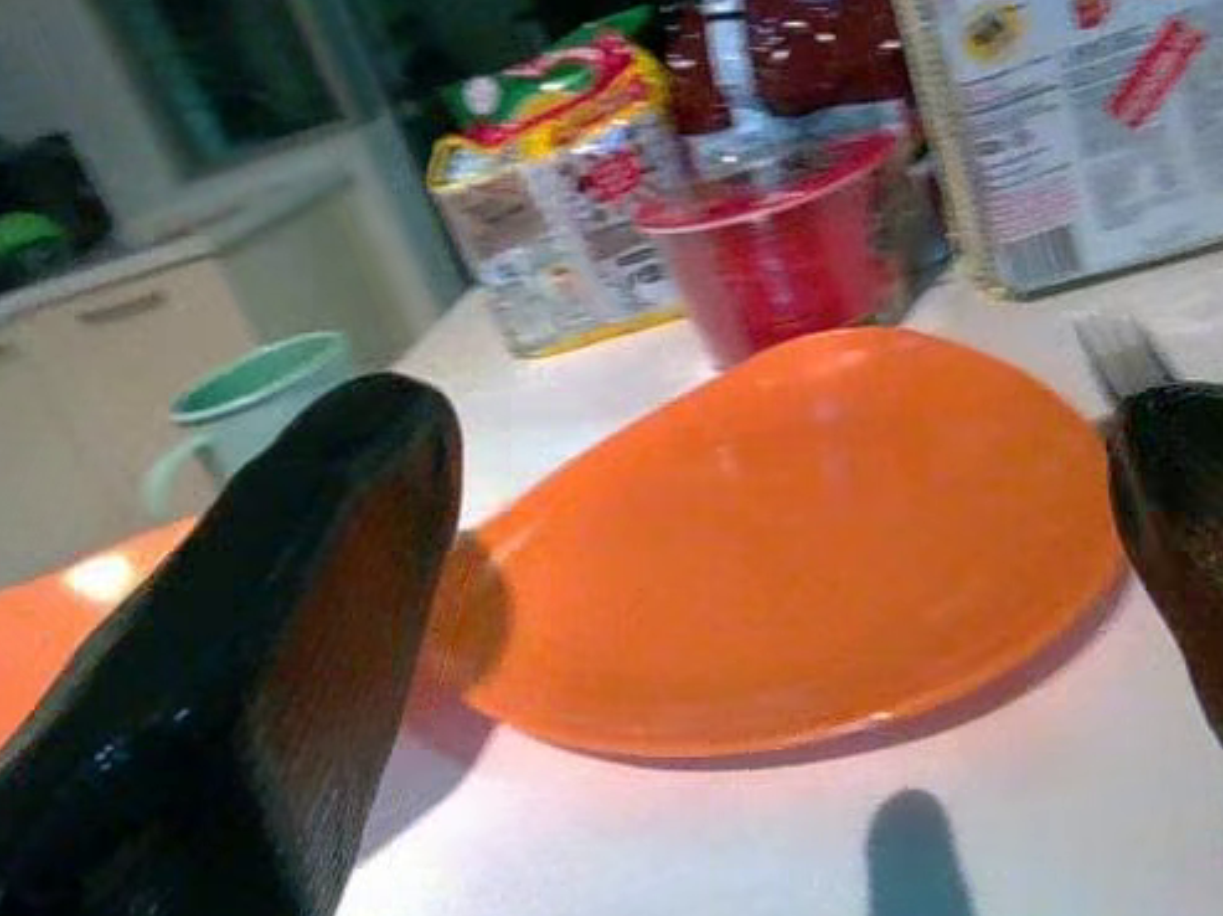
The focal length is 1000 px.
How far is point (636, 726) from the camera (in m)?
0.265
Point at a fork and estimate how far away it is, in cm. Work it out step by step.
Pixel: (1125, 356)
Opposite edges: (1089, 369), (1151, 338)
Size in the image = sqrt((1151 - 1089)^2 + (369 - 338)^2) = 69 px
Real size: about 2.6 cm
Depth = focal length * real size / size in the image = 1000 * 2.6 / 69 = 37.7 cm
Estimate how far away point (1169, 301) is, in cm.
39.3
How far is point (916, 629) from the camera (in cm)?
26.7
